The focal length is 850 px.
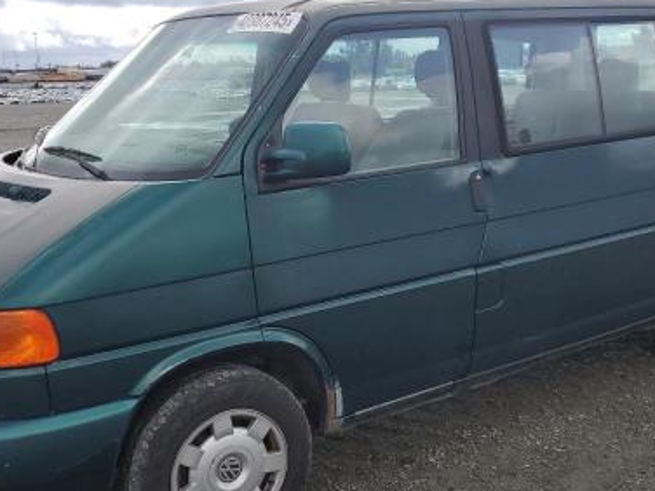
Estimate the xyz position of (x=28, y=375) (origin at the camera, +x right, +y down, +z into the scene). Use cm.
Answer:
(-97, 42, 277)

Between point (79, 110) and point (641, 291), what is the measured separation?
294 cm

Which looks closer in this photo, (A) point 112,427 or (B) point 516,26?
(A) point 112,427

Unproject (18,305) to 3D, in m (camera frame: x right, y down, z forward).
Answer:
(-0.99, 0.19, 2.75)

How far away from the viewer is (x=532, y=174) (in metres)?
3.81

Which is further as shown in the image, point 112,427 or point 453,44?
point 453,44

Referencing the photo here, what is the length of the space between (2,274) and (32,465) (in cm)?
64

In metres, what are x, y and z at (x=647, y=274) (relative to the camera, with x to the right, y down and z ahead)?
(1.66, 0.15, 4.40)

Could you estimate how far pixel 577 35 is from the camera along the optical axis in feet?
13.4

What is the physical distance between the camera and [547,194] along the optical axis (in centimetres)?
388

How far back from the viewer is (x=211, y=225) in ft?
9.93

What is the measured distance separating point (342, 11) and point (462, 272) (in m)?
1.18

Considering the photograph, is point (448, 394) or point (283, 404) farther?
point (448, 394)

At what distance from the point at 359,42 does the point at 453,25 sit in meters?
0.47

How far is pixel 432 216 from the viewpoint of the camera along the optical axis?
353cm

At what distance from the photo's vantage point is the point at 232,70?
11.3 ft

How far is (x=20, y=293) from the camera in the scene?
9.06 ft

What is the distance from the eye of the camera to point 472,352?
379 cm

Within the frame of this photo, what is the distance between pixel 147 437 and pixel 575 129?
240 cm

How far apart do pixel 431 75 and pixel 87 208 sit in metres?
1.53

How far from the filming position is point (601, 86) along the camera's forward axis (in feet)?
13.6
